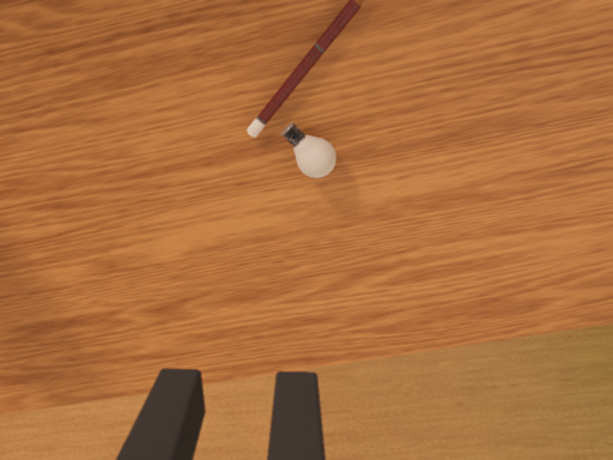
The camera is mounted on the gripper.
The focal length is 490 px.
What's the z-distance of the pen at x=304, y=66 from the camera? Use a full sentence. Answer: From the lens, the pen at x=304, y=66 is about 12.0 inches away.
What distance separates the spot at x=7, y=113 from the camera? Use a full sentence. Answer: The photo places the spot at x=7, y=113 at a depth of 13.2 inches.
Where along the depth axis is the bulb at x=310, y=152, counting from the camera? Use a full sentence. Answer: The depth of the bulb at x=310, y=152 is 12.3 inches.
